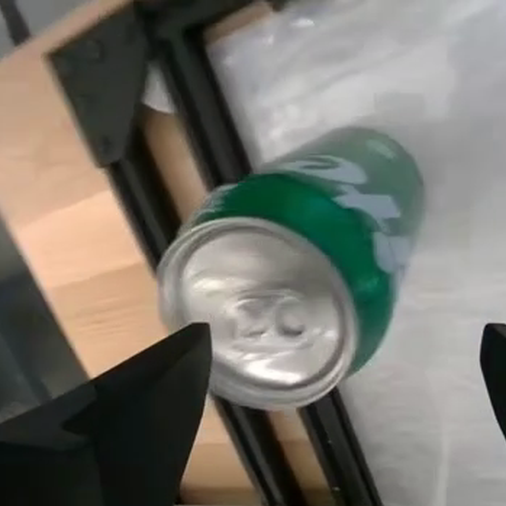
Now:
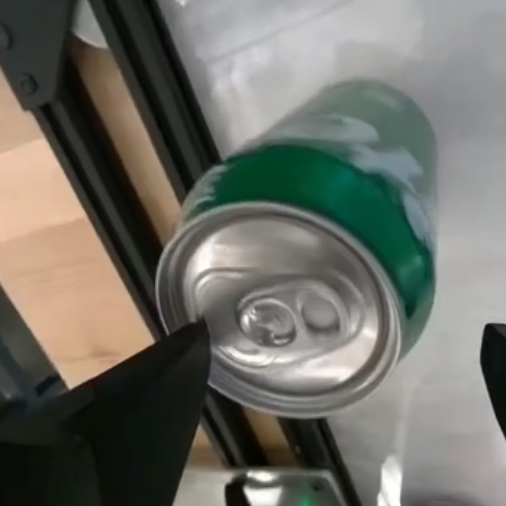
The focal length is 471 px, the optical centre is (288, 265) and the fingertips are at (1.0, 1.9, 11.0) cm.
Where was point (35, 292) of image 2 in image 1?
[92, 332]
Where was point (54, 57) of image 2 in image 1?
[125, 122]
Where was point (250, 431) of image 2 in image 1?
[289, 472]
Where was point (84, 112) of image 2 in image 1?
[148, 168]
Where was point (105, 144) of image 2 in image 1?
[163, 195]
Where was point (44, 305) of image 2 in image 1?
[98, 344]
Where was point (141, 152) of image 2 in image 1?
[196, 202]
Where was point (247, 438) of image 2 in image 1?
[286, 480]
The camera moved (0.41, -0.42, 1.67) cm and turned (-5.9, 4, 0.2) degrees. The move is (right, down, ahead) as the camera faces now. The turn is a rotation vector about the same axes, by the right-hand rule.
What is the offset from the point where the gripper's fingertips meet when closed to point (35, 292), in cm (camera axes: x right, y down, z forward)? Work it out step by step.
Match in image 1: (92, 332)
Lens distortion: small
With the camera's turn undone = (92, 332) rotated by (5.9, -4, -0.2) degrees = (54, 285)
Parallax in x = 54 - 35 = 19 px
Pixels from centre = 54 - 288 = -234 px
Depth = (focal length * move right - pixels from centre * move ahead) / parallax = (471 * 0.41 - (-234) * 1.67) / 19 = (193.11 - (-390.78)) / 19 = 583.89 / 19 = 30.7 cm
Right of the camera = (x - centre x) * depth / focal length = (35 - 288) * 30.7 / 471 = -16.5 cm
Down from the camera = (y - centre y) * depth / focal length = (292 - 265) * 30.7 / 471 = 1.8 cm
Offset = (right, down, depth) - fingertips = (-16.5, 1.8, 30.7) - (1.0, 1.9, 11.0) = (-17.5, -0.1, 19.7) cm
Between the fingers? no
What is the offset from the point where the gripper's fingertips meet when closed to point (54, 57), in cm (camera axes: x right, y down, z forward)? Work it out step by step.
Match in image 1: (125, 122)
Lens distortion: small, but the parallax is too slight for a reliable depth
Depth by eye ≈ 20.0 cm
Right of the camera ≈ -10.1 cm
Down from the camera ≈ -9.0 cm
Offset = (right, down, depth) - fingertips = (-10.1, -9.0, 20.0) - (1.0, 1.9, 11.0) = (-11.1, -10.9, 9.0) cm
Between the fingers? no
